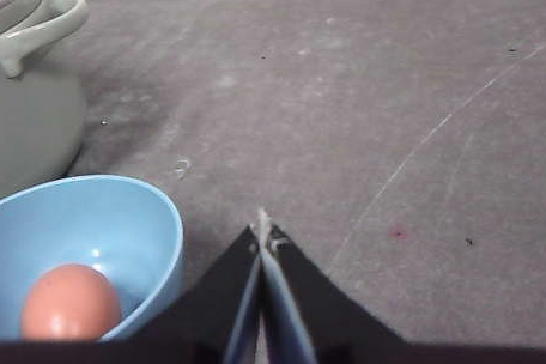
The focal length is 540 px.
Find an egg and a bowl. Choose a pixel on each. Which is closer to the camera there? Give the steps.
Egg: at (71, 303), depth ≈ 23.9 cm
Bowl: at (114, 224), depth ≈ 29.1 cm
Comparison: 23.9 < 29.1
Answer: egg
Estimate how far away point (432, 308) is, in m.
0.26
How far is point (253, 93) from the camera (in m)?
0.47
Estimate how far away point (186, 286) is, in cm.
29.2
